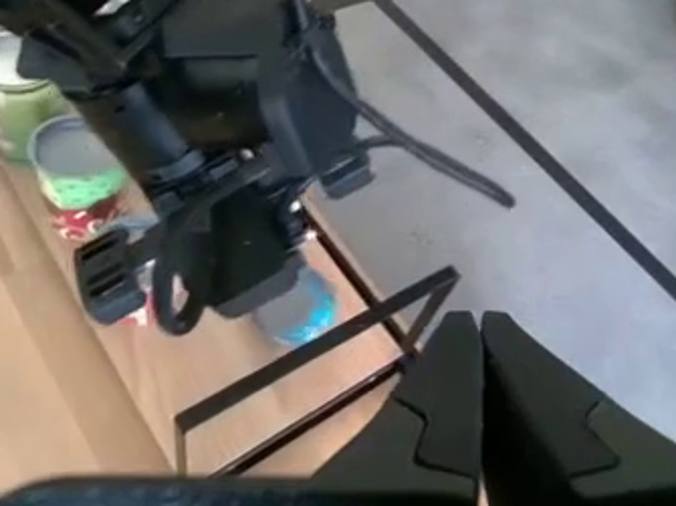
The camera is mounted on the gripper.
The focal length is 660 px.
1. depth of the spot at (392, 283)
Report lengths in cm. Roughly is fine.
171 centimetres
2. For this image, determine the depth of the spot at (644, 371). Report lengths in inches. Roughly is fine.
66 inches
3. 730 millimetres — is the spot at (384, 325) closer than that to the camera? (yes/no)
yes
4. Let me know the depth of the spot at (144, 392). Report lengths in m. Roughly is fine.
0.50 metres
